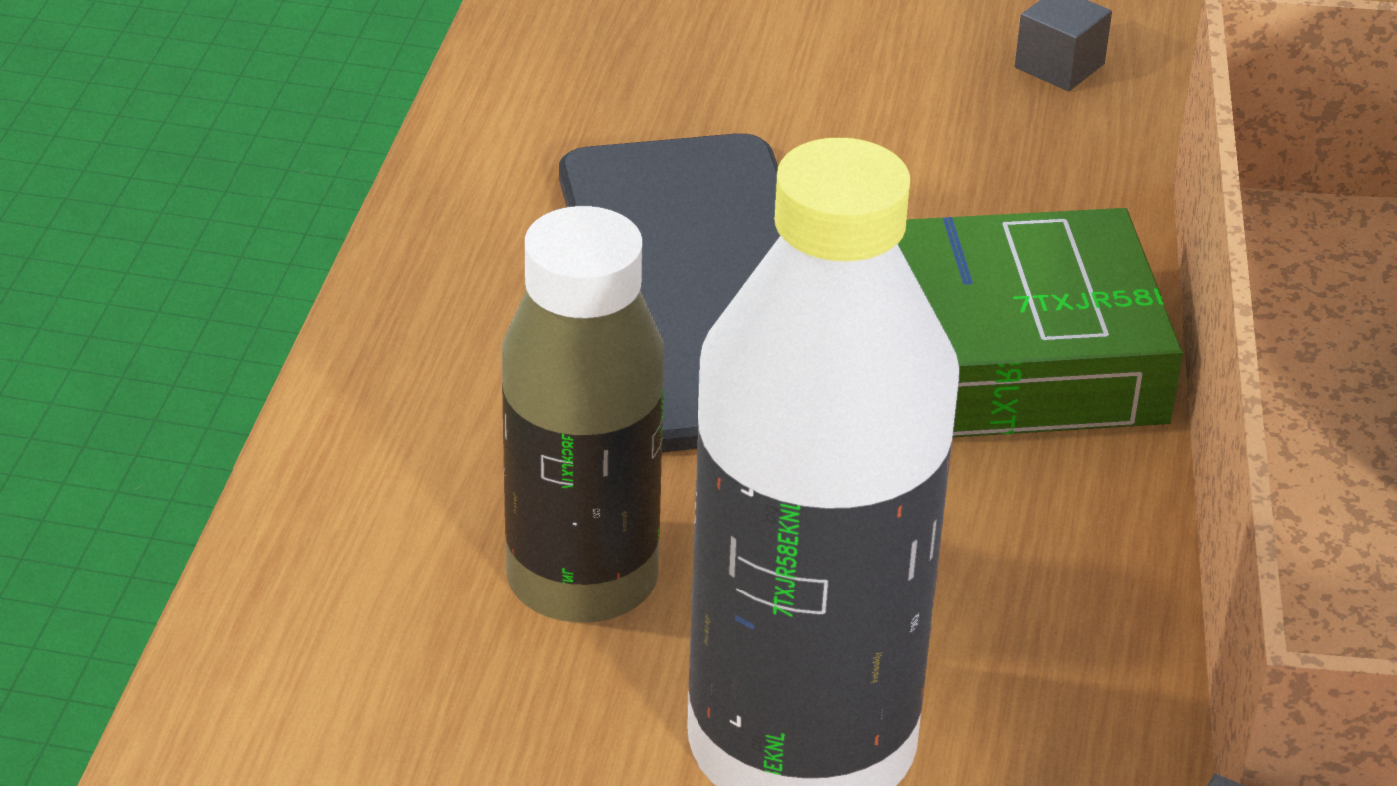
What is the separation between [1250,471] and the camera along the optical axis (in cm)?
74.7

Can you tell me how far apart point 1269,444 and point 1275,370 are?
35 millimetres

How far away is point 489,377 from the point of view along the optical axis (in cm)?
88.3

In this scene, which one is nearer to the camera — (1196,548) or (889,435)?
(889,435)

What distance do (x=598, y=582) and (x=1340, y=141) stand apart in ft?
1.03

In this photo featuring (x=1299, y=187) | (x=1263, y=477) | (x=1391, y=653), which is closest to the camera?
(x=1263, y=477)

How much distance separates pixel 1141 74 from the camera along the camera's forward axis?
1.02 m

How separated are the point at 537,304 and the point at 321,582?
118mm

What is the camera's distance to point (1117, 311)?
0.87 m

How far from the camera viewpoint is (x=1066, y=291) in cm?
87.6

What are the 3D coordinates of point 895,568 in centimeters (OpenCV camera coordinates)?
(4.8, 4.2, 70.2)

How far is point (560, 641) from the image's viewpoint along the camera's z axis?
798 mm

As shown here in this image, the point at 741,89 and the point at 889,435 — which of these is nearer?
the point at 889,435

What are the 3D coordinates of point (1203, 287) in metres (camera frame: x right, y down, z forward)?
(0.151, -0.031, 0.868)

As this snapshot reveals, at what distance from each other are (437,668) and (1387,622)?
0.864 ft

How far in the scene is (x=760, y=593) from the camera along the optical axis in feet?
2.31

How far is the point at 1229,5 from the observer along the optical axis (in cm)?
92.0

